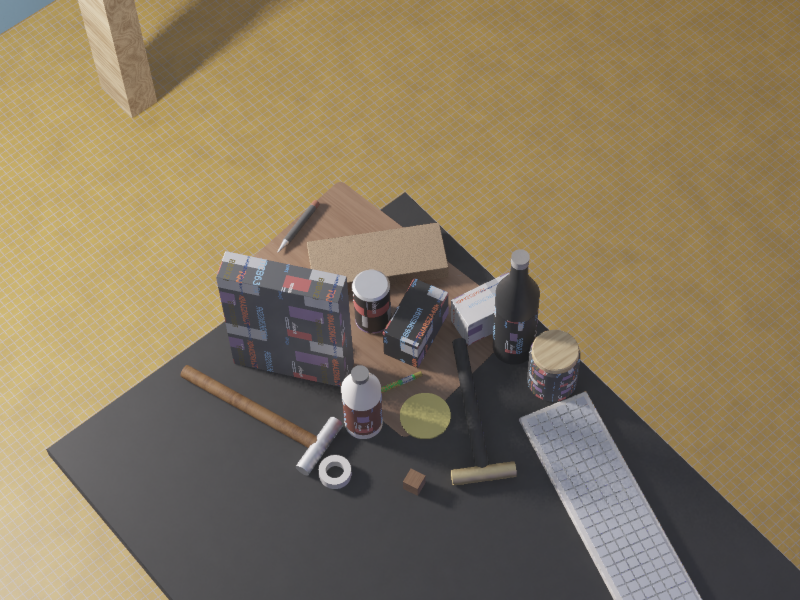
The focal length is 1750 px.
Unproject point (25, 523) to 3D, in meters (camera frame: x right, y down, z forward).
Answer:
(-0.837, 0.499, 3.908)

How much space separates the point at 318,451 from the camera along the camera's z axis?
3018mm

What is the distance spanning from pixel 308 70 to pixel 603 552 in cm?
200.5

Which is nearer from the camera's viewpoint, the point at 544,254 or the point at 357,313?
the point at 357,313

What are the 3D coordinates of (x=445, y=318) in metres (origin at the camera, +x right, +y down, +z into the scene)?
(0.083, 0.034, 3.172)

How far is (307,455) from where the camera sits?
301.3 cm

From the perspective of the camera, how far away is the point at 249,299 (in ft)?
9.570

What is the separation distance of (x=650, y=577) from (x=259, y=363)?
0.779m

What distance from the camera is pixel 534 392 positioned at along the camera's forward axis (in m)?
3.082

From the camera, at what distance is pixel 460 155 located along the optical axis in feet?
14.438

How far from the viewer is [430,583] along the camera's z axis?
9.568ft

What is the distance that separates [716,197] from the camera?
170.14 inches

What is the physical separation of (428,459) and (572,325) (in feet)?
3.891

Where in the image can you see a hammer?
(270, 419)

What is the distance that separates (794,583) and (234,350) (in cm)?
103.8

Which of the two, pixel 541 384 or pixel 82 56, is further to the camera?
pixel 82 56

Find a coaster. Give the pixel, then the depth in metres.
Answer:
(425, 416), 3.071 metres

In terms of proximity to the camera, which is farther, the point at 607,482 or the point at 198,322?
the point at 198,322

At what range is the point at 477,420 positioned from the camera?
304.2 cm
